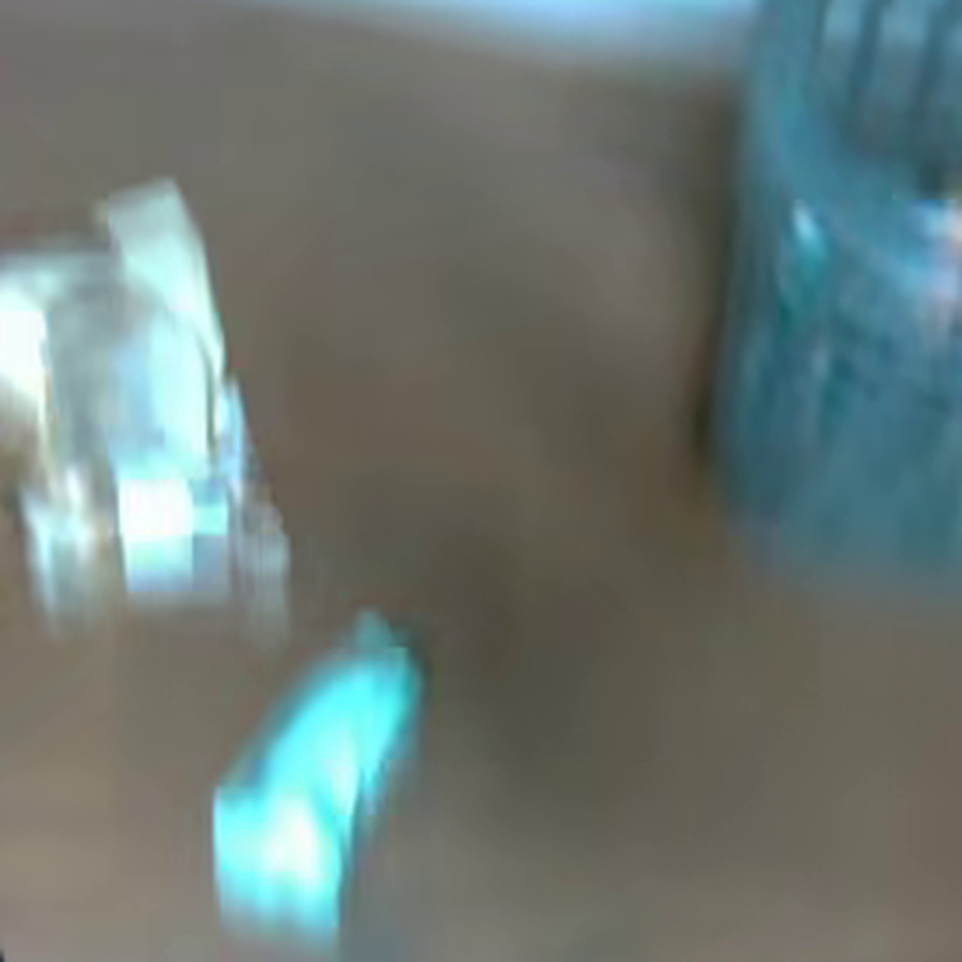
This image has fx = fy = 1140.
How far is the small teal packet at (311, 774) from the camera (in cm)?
53.2
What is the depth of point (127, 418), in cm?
58.3
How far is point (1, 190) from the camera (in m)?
0.639
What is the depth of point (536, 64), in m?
0.717
